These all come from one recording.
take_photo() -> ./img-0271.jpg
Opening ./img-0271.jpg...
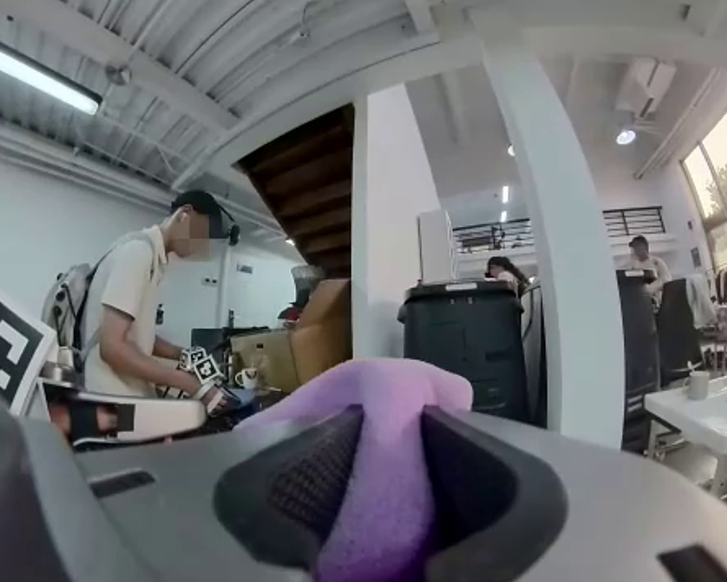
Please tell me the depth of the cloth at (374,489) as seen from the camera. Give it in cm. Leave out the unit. 9.1
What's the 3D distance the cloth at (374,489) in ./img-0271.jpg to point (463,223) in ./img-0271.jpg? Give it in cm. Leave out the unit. 664.8
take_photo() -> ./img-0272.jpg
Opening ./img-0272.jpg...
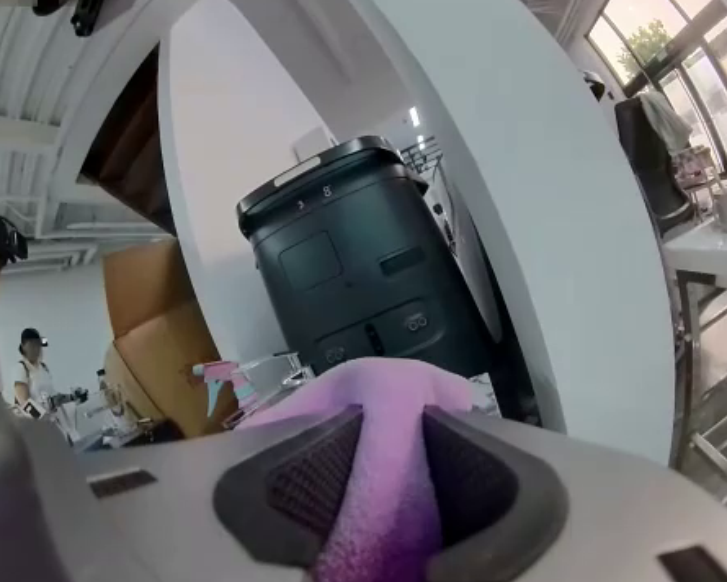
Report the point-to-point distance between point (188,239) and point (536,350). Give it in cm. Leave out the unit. 98.1
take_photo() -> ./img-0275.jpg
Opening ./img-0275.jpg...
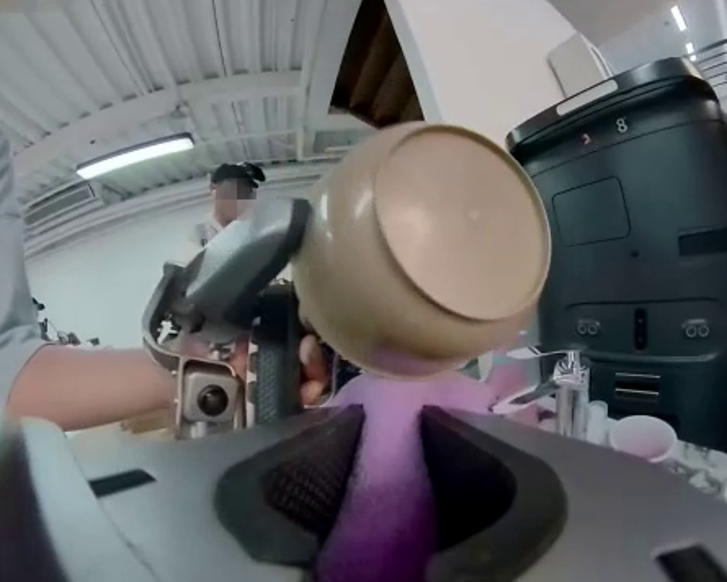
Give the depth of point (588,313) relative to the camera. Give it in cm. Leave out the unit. 40.9
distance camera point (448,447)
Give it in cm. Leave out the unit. 8.7
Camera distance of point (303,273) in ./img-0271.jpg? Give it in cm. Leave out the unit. 255.0
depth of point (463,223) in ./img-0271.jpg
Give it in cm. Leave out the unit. 594.1
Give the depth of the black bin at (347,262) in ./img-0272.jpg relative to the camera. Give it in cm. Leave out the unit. 61.1
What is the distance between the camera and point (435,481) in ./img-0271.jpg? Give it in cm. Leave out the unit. 9.2
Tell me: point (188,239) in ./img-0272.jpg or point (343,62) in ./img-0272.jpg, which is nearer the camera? point (188,239) in ./img-0272.jpg
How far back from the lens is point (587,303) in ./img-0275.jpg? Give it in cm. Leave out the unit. 41.2
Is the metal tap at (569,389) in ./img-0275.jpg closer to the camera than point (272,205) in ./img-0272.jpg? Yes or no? yes
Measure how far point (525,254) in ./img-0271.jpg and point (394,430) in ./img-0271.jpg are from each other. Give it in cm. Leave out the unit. 639.1
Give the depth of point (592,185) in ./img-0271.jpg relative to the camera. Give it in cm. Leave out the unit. 58.0
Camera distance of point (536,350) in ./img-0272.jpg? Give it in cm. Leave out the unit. 32.9
